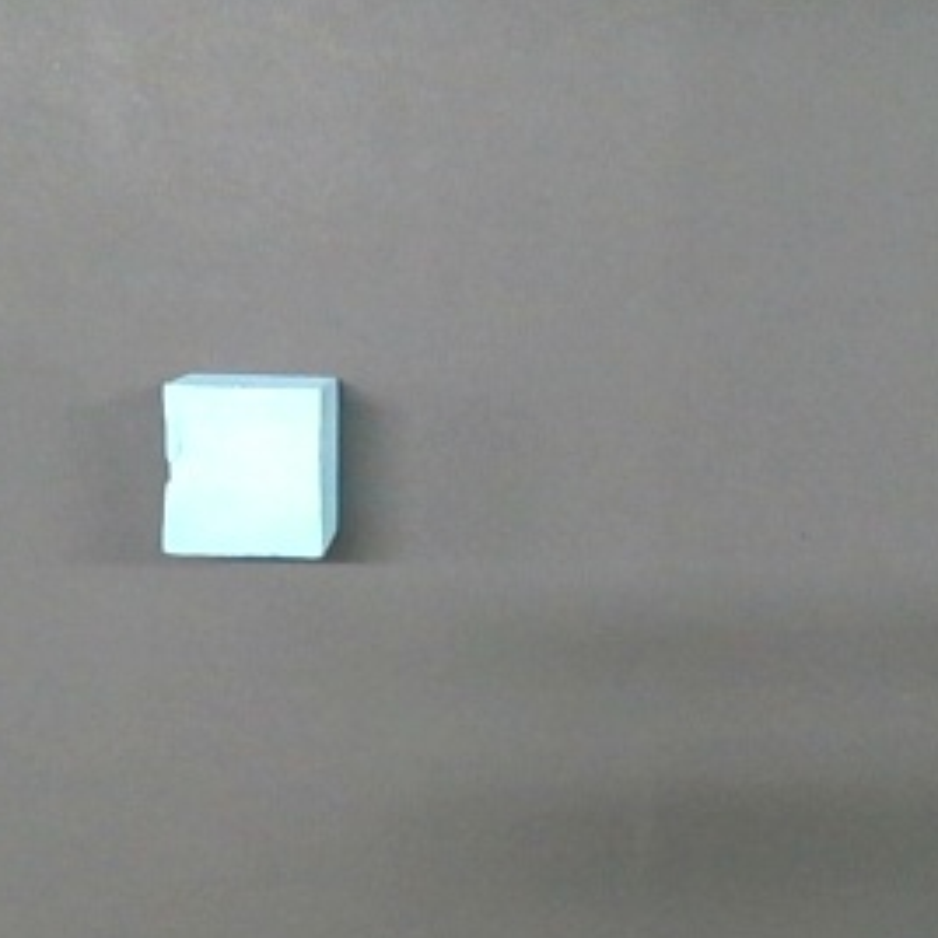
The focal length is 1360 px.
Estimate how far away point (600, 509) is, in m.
0.549
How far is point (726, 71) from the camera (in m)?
0.506
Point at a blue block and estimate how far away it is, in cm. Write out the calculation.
Location: (250, 435)
Opposite edges: (249, 553), (253, 375)
Span in the image = sqrt((253 - 249)**2 + (553 - 375)**2) = 178 px
True span ~ 6.4 cm
Depth = focal length * true span / span in the image = 1360 * 6.4 / 178 = 48.9 cm
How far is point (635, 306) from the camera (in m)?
0.528
